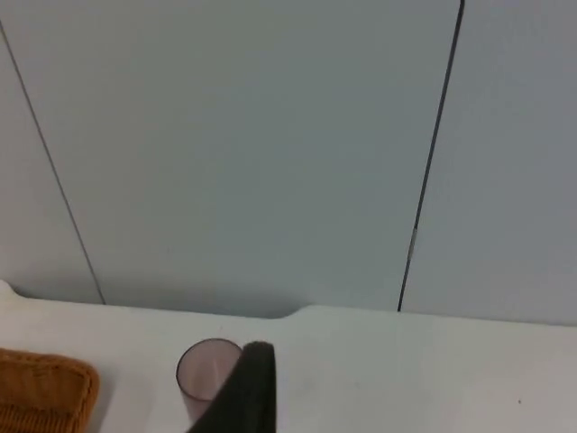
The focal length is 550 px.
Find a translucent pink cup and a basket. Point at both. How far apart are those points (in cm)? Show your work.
Translucent pink cup: at (205, 365), depth ≈ 57.3 cm
Basket: at (49, 391), depth ≈ 60.2 cm
Offset in the image plane ≈ 17.6 cm
Depth offset = 60.2 − 57.3 = 2.9 cm
Distance = √(offset in the image plane² + depth offset²) = √(17.6² + 2.9²) = 17.8 cm
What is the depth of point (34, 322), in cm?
71.8
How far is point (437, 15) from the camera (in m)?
0.443
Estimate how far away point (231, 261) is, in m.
0.688
